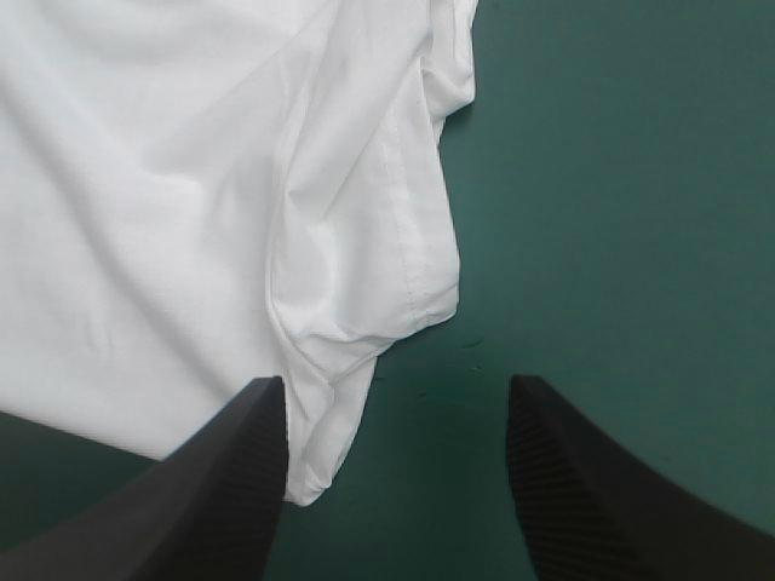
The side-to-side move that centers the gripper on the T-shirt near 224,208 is 8 centimetres left.
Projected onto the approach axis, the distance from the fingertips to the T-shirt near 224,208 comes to 16 centimetres.
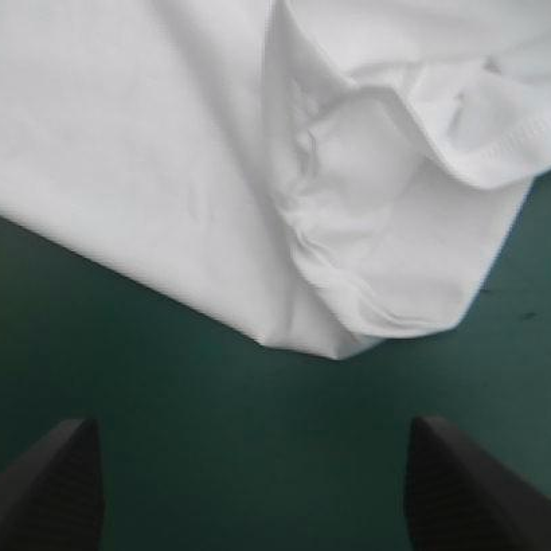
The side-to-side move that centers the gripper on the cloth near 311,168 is 3 centimetres right.
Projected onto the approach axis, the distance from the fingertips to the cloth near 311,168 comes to 18 centimetres.
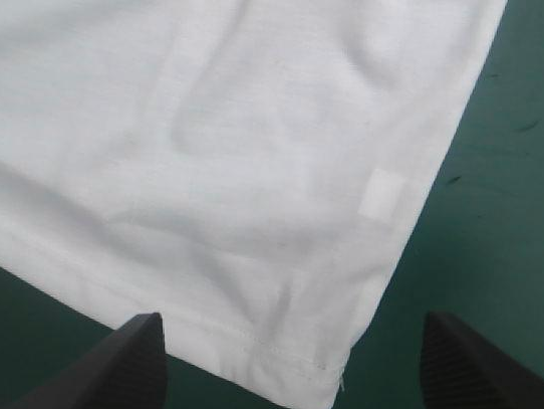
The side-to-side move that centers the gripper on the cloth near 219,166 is 3 centimetres left.
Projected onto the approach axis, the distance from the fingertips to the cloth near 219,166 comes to 10 centimetres.
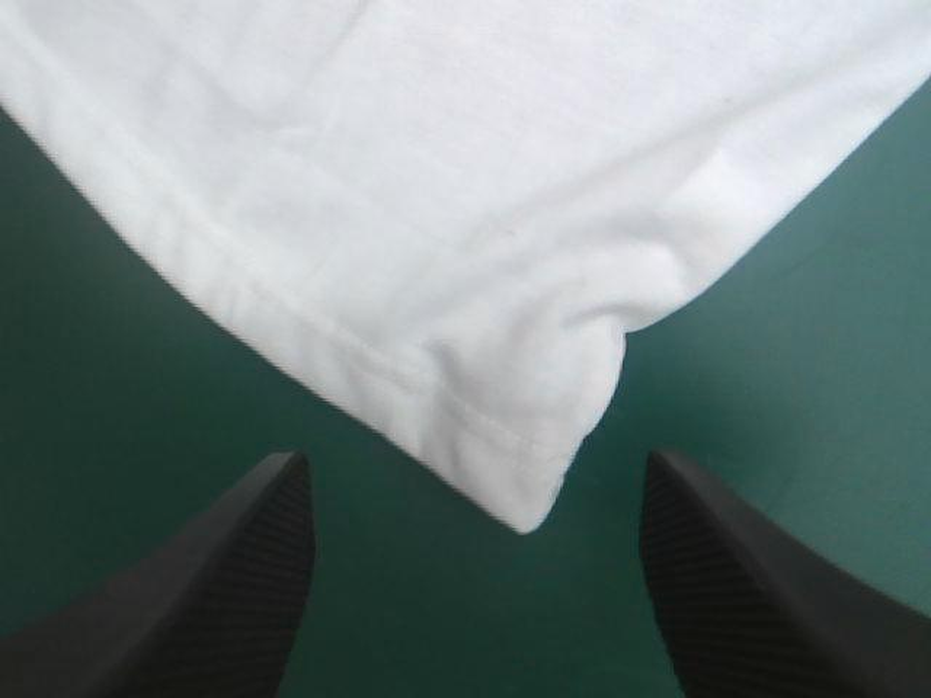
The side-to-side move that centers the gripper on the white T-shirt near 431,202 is 1 centimetre left.
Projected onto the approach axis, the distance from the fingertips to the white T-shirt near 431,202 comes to 8 centimetres.
